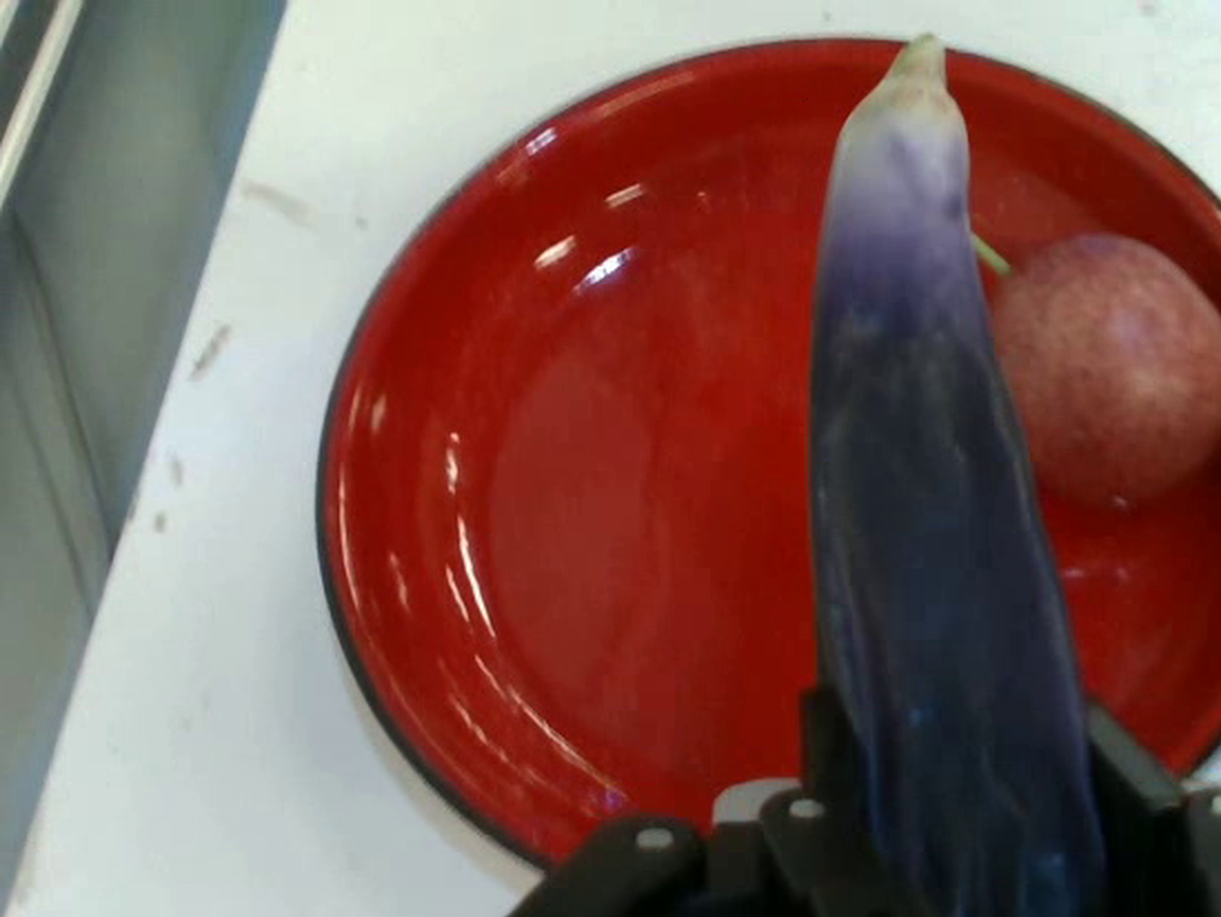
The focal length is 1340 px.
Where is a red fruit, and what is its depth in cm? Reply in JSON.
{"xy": [1115, 367], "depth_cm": 30.1}
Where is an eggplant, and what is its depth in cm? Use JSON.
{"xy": [944, 602], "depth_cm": 15.9}
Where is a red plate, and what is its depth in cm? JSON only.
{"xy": [536, 511], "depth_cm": 36.5}
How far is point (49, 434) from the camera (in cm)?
64.6
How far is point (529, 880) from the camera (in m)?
0.332
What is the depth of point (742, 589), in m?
0.351
